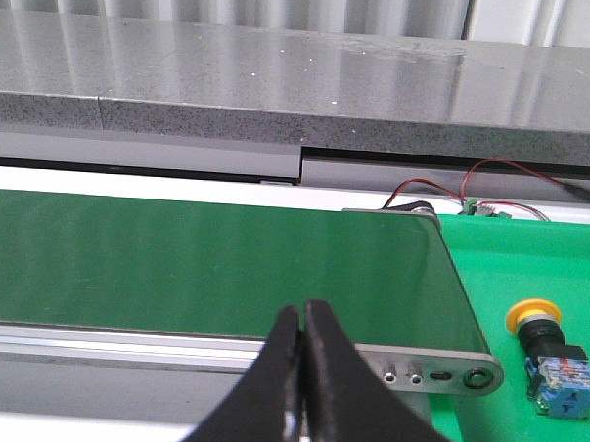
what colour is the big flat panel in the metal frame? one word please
green

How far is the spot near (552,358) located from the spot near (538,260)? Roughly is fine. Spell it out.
fifteen centimetres

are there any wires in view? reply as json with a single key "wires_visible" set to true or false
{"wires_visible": true}

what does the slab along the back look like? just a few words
grey, speckled and stone-like

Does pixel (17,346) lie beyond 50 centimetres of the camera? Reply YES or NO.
NO

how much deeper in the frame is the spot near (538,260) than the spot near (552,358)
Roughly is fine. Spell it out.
thirteen centimetres

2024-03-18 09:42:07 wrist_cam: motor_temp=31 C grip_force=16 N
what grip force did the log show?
16 N

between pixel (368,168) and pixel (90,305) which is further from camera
pixel (368,168)

